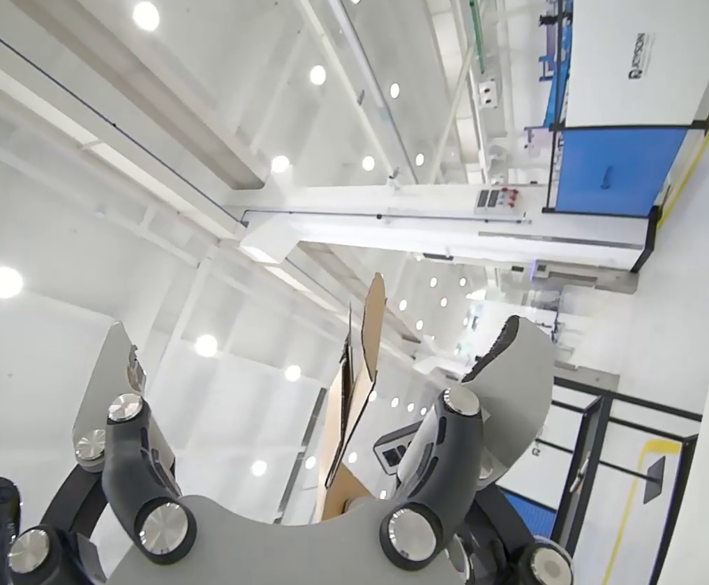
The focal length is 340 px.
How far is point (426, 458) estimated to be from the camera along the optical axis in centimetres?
8.0

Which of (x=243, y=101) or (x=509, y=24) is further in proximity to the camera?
(x=509, y=24)

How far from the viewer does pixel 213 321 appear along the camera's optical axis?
11.375 feet

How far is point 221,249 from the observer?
346.2cm

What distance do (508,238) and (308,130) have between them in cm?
256.9

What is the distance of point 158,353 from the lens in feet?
9.878

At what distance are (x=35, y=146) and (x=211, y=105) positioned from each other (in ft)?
4.784

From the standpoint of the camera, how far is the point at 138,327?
2842mm

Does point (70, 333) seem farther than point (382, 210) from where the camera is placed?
No

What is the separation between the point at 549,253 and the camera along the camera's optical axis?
12.903ft

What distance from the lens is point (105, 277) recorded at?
258.6 cm

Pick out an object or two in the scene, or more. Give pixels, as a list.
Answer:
- carton [354,405]

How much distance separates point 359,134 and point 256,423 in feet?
13.463

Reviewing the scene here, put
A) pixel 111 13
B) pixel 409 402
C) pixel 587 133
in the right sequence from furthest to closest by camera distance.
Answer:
pixel 409 402 > pixel 587 133 > pixel 111 13

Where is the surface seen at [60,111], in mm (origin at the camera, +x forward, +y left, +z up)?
(1927, 1948, 1216)

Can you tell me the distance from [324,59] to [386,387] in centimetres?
484.8

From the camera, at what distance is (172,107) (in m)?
2.625

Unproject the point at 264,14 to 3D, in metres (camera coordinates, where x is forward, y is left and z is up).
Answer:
(3.239, 0.903, 2.802)
